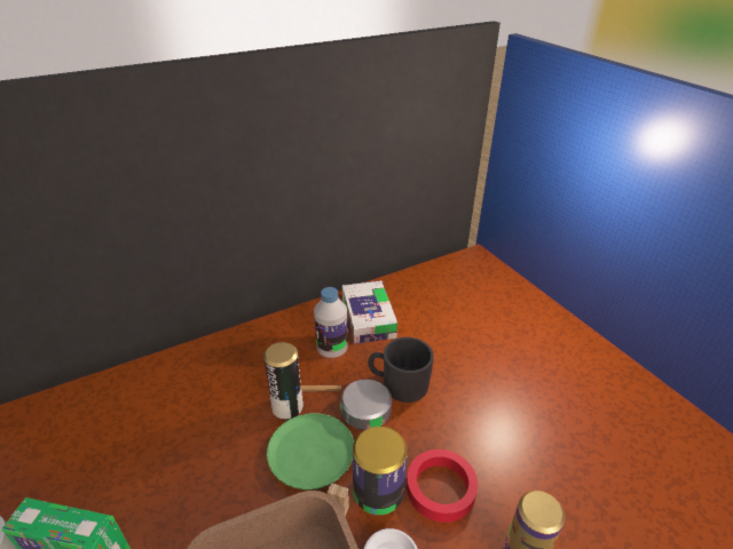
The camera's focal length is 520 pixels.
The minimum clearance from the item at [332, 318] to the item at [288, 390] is 10.8 centimetres.
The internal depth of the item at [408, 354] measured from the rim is 6.9 centimetres.
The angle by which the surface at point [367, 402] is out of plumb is 90 deg.
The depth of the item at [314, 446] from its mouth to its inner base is 1.1 centimetres.
